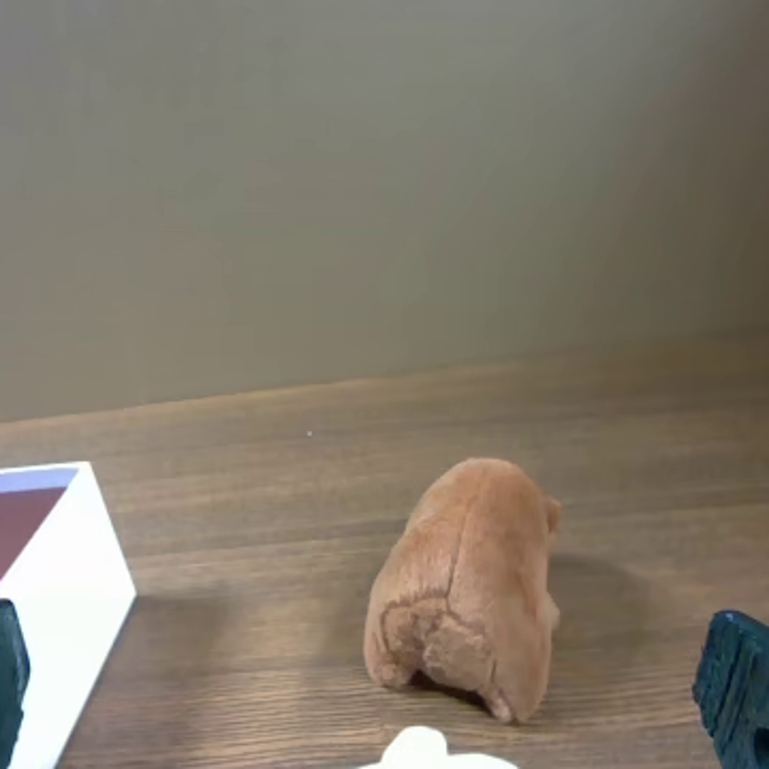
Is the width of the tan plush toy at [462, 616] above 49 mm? Yep.
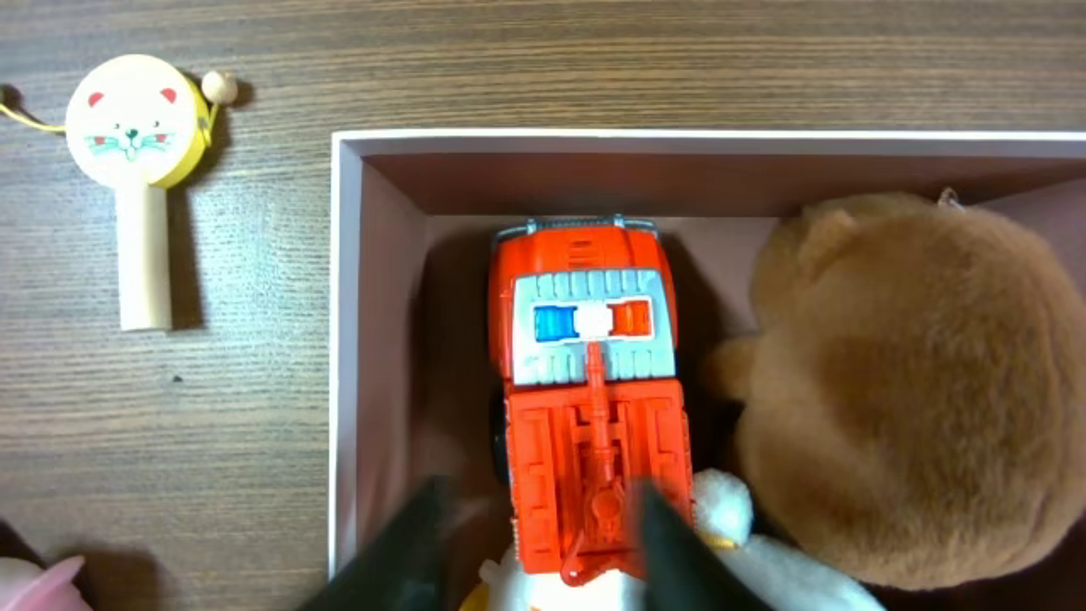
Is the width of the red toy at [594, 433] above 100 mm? Nope.
